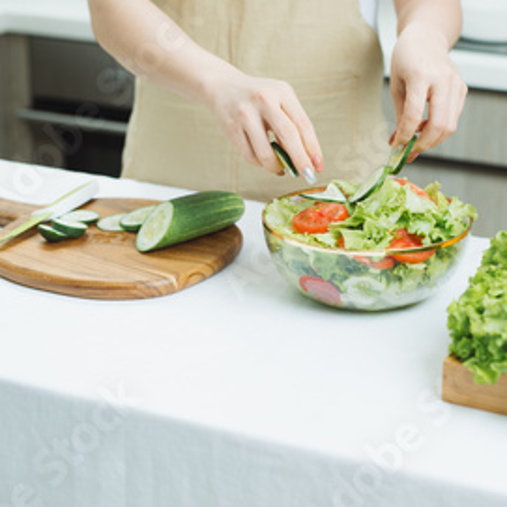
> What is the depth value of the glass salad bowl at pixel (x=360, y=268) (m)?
1.601 m.
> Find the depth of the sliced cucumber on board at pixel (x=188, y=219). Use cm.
176.1 cm.
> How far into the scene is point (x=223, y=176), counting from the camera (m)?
2.256 m.
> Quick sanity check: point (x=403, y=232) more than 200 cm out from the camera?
No.
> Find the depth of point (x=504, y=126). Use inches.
104.6 in.
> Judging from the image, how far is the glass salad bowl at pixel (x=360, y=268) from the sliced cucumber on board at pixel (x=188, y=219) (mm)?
251 mm.
